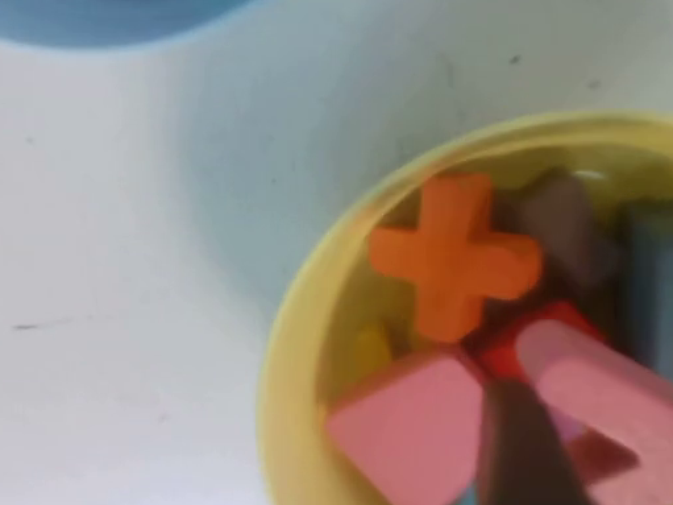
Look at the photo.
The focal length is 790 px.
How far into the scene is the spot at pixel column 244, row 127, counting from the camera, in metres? 0.19
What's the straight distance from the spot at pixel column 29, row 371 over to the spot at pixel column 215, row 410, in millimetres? 51
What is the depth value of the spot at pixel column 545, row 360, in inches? 4
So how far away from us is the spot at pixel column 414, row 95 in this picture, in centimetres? 18
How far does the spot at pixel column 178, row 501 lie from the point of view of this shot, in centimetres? 22
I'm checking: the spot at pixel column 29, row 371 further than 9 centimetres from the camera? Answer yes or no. yes
